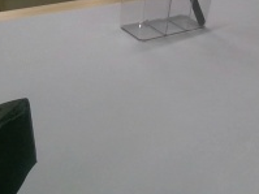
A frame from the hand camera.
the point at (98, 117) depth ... 25.4 centimetres
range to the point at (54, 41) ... 36.8 centimetres
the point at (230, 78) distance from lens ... 31.9 centimetres
